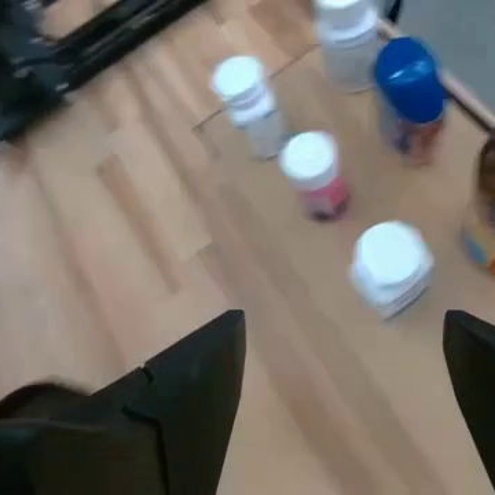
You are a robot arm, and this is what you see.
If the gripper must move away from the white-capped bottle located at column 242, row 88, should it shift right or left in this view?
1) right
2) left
1
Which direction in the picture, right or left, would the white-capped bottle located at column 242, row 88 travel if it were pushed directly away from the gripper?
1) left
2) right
1
